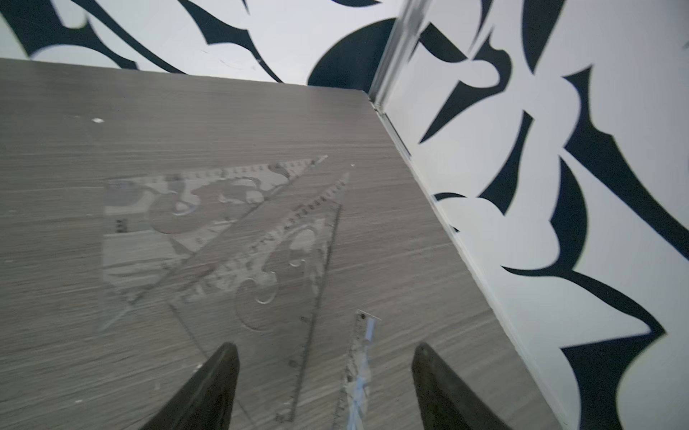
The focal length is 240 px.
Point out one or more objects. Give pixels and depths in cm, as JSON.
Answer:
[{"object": "straight ruler", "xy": [359, 354], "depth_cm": 21.0}]

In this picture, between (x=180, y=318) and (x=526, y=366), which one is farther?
(x=526, y=366)

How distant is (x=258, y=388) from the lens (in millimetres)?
177

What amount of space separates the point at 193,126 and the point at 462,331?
0.390 m

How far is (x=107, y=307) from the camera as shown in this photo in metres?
0.177

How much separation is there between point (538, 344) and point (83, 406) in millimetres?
430

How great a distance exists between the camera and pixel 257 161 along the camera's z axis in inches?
11.91

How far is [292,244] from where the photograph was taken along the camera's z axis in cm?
25.1

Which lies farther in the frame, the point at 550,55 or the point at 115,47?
the point at 115,47

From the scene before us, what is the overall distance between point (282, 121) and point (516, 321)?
0.415 metres

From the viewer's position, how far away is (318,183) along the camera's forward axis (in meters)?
0.310

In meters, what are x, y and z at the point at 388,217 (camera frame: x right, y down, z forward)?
(0.056, 0.003, 0.314)

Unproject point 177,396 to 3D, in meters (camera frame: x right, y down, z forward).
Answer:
(-0.039, 0.040, 0.054)

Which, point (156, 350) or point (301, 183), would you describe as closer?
point (156, 350)

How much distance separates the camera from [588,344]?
10.63 inches

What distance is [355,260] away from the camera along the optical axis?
0.862ft

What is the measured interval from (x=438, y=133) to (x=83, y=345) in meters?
0.470

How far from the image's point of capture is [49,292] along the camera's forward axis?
0.171 metres
